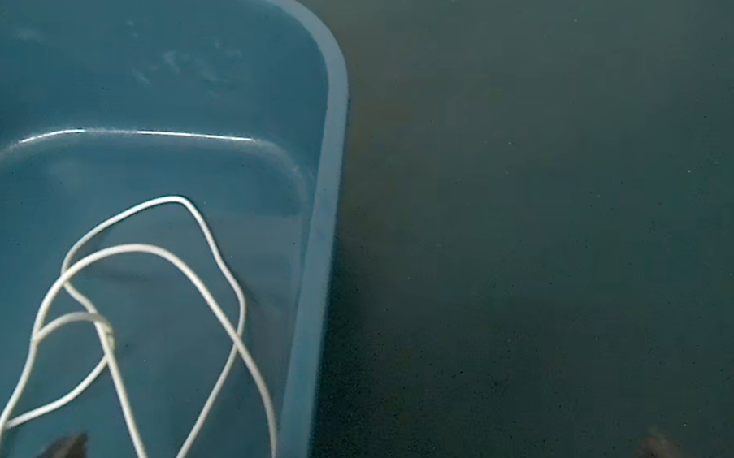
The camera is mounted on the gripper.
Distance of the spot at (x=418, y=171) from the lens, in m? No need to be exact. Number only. 0.22
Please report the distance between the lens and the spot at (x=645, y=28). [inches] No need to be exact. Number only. 10
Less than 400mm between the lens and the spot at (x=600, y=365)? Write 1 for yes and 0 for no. 1
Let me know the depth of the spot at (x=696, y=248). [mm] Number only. 196
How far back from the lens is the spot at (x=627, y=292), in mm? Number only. 189
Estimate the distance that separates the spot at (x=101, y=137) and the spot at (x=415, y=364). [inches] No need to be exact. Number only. 6
